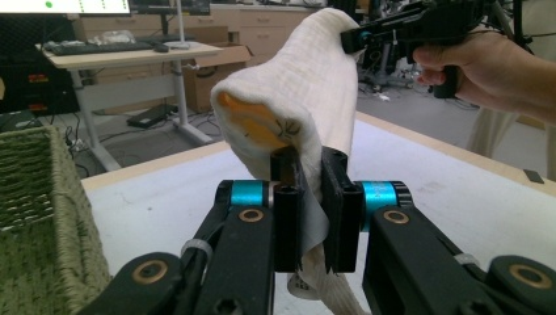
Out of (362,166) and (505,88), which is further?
(362,166)

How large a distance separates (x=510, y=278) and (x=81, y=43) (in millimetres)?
1826

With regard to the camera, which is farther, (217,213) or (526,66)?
(526,66)

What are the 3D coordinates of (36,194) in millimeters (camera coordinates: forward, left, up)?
(330, 283, -44)

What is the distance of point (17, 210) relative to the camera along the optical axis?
32.5 centimetres

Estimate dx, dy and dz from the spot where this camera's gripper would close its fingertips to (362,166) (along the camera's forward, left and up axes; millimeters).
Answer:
(393, -140, -7)

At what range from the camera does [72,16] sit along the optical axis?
139.7cm

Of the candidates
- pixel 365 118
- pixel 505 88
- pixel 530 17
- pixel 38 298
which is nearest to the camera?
pixel 38 298

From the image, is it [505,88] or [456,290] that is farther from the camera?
[505,88]

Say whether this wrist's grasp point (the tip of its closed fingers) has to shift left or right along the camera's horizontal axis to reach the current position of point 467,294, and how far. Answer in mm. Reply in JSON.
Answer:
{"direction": "right", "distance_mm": 25}

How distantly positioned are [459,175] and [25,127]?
171.6 cm

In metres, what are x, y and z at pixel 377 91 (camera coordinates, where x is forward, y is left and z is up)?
(3.425, -1.189, 0.800)

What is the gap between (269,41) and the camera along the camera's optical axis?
121.55 inches

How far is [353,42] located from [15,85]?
9.098 ft

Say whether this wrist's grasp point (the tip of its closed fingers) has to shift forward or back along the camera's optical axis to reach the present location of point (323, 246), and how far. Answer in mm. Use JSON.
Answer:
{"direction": "back", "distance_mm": 18}

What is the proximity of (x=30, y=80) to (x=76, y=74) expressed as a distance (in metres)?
1.044

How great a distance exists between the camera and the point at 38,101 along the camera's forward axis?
223.9 centimetres

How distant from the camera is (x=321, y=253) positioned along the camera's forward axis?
9.6cm

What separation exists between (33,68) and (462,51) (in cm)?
280.7

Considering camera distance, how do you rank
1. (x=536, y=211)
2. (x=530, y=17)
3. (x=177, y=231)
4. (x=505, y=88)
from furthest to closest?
(x=530, y=17)
(x=536, y=211)
(x=177, y=231)
(x=505, y=88)

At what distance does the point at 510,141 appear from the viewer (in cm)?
225.7

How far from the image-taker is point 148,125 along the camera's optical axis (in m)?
2.190

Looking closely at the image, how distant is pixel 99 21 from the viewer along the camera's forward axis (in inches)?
77.94

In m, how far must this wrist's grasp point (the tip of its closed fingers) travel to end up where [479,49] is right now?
0.277

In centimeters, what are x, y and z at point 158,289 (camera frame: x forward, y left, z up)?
(5.3, 2.3, -2.5)

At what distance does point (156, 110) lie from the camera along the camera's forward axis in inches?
92.25

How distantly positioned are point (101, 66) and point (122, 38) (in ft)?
1.445
